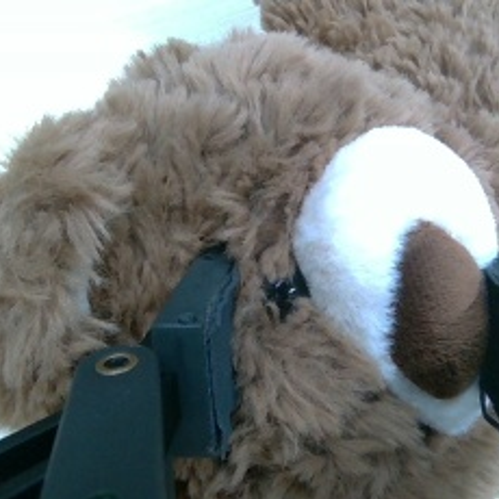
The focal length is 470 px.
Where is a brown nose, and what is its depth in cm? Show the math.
Location: (439, 311)
Edge pixels: (439, 228), (439, 395)
Size in the image = 395 − 228 = 167 px
Physical size ≈ 3.5 cm
Distance = focal length × physical size ÷ size in the image = 470 × 3.5 ÷ 167 = 9.9 cm
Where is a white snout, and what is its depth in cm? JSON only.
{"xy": [389, 241], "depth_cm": 10.1}
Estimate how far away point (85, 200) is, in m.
0.108
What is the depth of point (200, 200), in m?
0.116
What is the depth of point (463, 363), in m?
0.096
